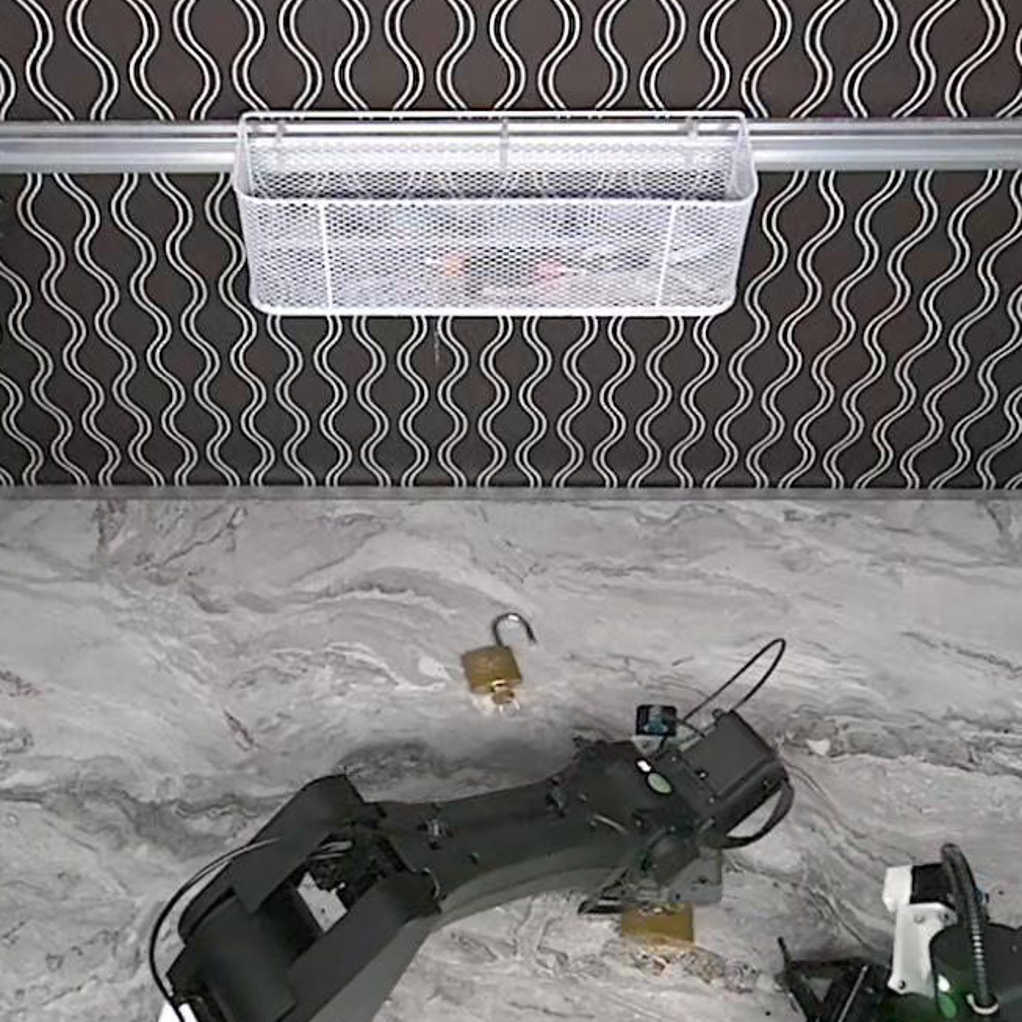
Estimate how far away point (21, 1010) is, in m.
0.888
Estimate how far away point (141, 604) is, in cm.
113.7
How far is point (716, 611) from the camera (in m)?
1.137
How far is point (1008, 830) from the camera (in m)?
0.989
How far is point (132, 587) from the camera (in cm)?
115.3
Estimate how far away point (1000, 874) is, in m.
0.961
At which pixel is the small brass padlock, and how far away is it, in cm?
(493, 675), 106.9 cm
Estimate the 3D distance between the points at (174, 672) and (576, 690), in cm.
37.5
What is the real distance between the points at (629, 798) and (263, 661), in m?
0.505
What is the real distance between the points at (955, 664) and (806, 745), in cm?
18.1
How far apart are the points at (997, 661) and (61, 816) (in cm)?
86.1
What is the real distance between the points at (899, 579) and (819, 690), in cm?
17.4
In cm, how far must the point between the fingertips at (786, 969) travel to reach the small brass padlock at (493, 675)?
36.0
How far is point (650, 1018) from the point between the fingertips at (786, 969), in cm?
10.9
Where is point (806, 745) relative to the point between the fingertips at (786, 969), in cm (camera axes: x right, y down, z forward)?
6.9, -14.6, 17.9
